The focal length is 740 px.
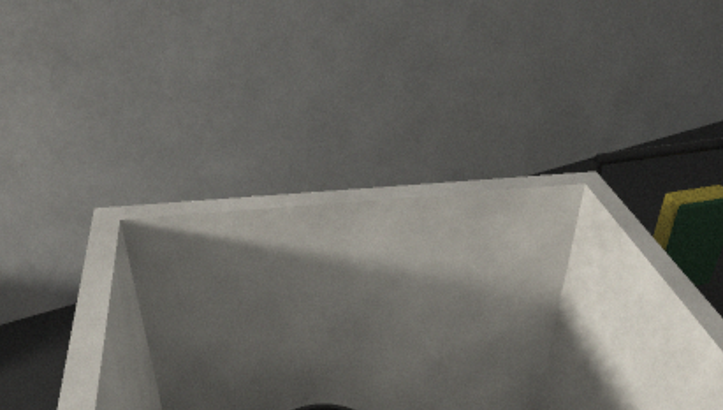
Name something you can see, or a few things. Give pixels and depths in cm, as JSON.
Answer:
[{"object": "sponge", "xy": [695, 229], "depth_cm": 61.0}]

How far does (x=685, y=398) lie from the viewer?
35.5 centimetres

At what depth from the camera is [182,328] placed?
0.46 meters

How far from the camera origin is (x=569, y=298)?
48.8 centimetres

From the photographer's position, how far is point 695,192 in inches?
24.14

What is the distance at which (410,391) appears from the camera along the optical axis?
0.52 meters

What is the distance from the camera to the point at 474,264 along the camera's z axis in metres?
0.47

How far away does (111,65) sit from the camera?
2.010 feet
